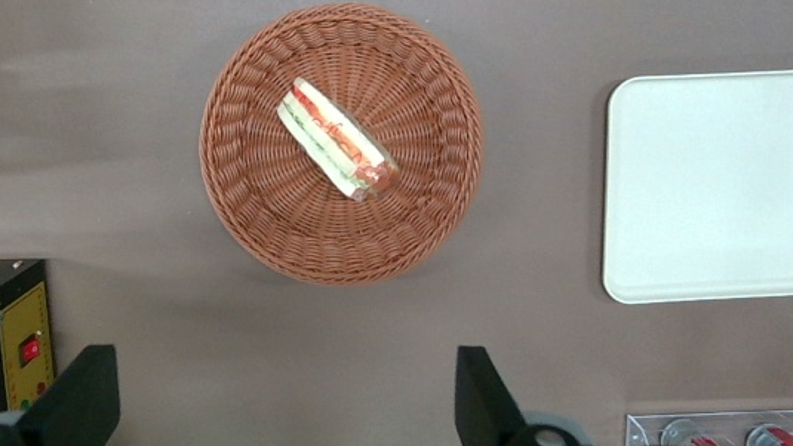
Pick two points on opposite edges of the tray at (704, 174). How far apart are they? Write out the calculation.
Physical span ≈ 25.3 cm
Opposite edges: (704, 74), (704, 298)
Span in the image = 298 - 74 = 224 px
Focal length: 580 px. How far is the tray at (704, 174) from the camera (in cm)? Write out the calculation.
Depth = focal length · physical span / span in the image = 580 · 25.3 / 224 = 65.5 cm
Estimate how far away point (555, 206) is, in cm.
63.8
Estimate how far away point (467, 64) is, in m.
0.614
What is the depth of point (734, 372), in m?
0.674
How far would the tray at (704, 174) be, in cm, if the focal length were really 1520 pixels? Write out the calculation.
Depth = focal length · physical span / span in the image = 1520 · 25.3 / 224 = 171.7 cm
